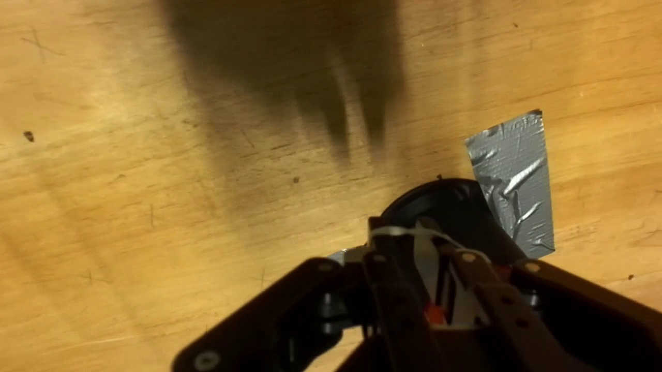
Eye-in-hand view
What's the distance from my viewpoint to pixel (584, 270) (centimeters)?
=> 30.8 cm, roughly.
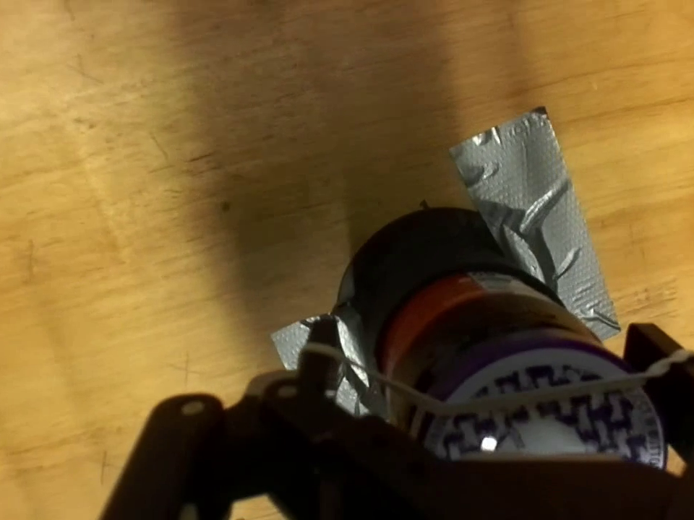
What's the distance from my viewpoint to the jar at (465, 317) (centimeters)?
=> 16.9 cm, roughly.
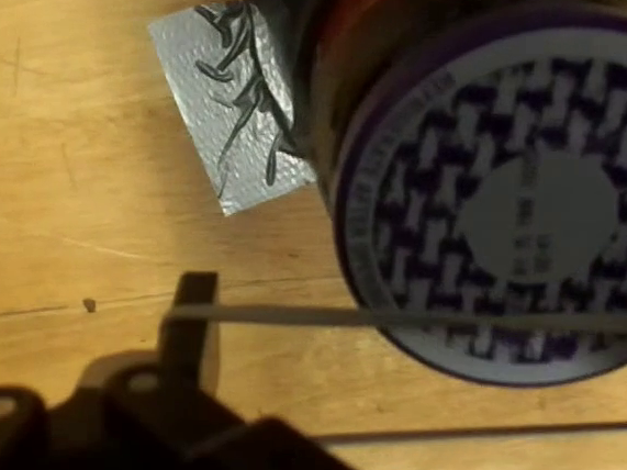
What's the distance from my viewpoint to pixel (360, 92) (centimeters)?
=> 13.5 cm, roughly.
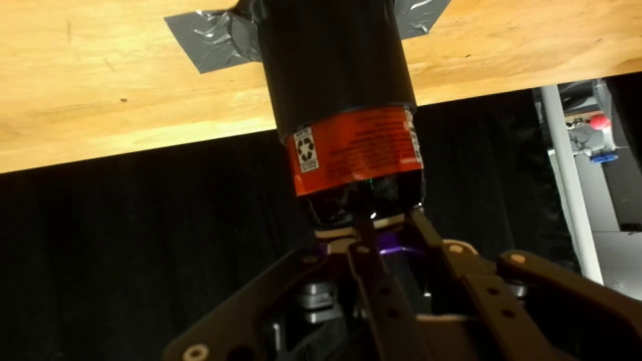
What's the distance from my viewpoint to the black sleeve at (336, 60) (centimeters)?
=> 16.5 cm, roughly.
